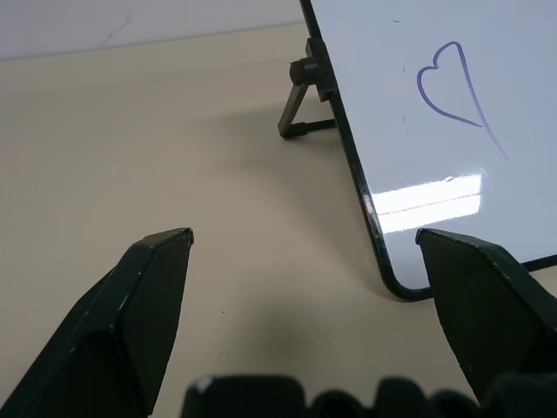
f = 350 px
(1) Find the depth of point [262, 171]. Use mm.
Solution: 261mm
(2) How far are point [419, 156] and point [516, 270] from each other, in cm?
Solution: 12.4cm
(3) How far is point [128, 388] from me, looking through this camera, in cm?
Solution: 6.4cm
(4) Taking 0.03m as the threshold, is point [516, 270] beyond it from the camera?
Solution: yes
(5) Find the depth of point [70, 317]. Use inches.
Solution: 2.4in
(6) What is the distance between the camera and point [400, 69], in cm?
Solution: 19.2cm
